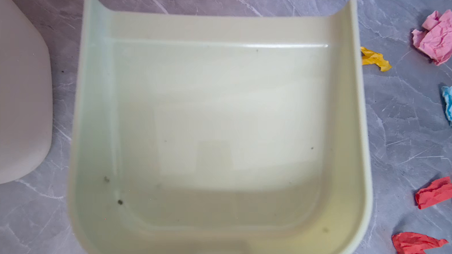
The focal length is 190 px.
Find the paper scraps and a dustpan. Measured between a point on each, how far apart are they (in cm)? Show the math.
Paper scraps: at (414, 248), depth ≈ 32.9 cm
Dustpan: at (217, 131), depth ≈ 10.3 cm
Difference across the image ≈ 36.8 cm
Depth difference = 32.9 - 10.3 = 22.6 cm
Total distance = √(difference across the image² + depth difference²) = √(36.8² + 22.6²) = 43.2 cm
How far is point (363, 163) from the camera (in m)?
0.08
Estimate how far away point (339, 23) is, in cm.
9.4
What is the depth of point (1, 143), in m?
0.16
